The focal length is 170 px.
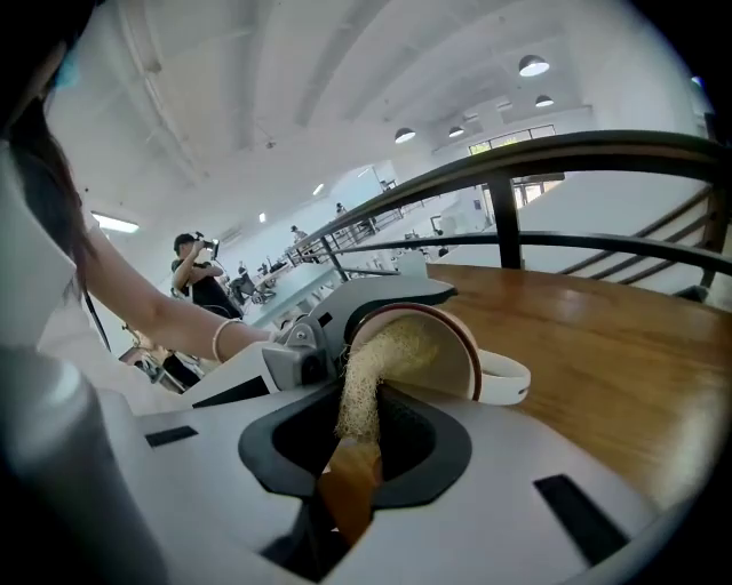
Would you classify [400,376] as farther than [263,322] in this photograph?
No

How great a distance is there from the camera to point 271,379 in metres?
0.09

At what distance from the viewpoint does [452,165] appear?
0.37m

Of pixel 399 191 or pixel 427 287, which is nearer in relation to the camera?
pixel 427 287

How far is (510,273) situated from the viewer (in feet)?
1.17

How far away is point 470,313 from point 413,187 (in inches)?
17.00

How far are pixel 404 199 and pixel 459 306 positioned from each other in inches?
16.97

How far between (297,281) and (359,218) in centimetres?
74.1

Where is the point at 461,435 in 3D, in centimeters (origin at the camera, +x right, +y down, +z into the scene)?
(3.6, 5.1, 4.7)

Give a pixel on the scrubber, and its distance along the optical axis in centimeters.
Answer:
[383,367], 10.0 centimeters

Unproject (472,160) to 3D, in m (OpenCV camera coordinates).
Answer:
(0.272, -0.329, 0.320)

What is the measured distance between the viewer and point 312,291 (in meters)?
1.13

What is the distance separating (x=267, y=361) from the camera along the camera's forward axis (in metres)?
0.09

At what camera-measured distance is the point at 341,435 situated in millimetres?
84

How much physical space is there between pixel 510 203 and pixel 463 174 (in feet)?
0.46

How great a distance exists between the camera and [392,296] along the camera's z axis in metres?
0.12

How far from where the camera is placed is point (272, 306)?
106.5cm

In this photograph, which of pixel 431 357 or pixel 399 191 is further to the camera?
pixel 399 191
